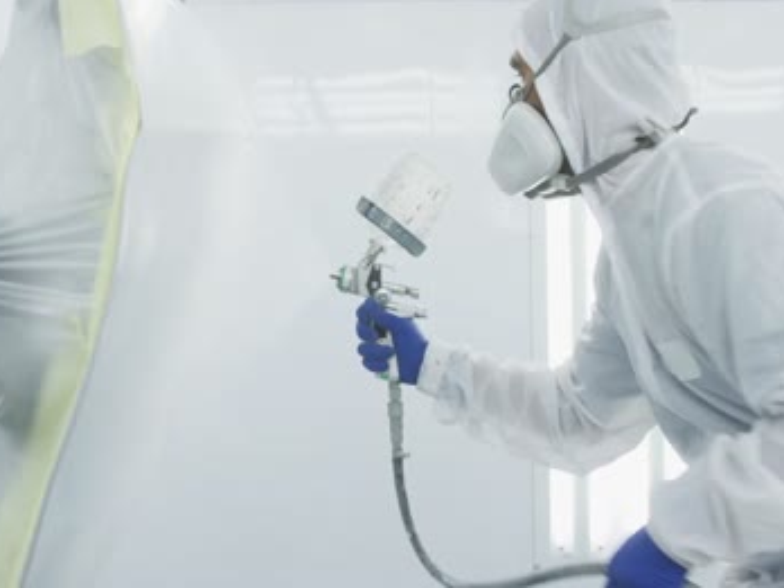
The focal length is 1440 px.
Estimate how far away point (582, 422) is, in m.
1.81
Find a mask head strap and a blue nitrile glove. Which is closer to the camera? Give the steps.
Mask head strap: at (607, 165), depth ≈ 158.6 cm
Blue nitrile glove: at (399, 341), depth ≈ 180.5 cm
Compare the depths: 158.6 < 180.5
Closer to the camera: mask head strap
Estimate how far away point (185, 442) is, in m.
2.27
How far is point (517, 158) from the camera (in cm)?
161.3
